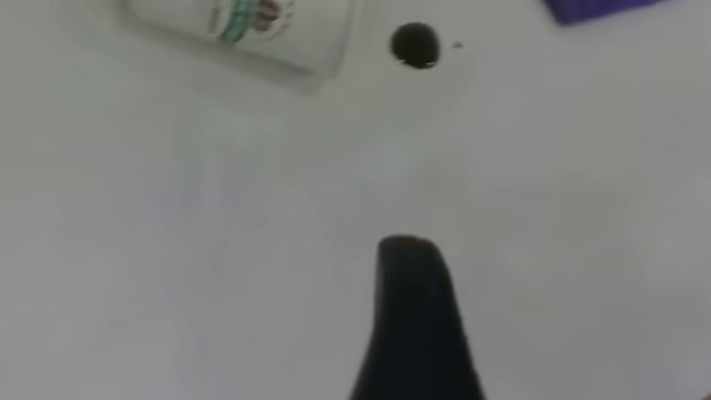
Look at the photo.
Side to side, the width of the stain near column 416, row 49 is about 1.2 inches.
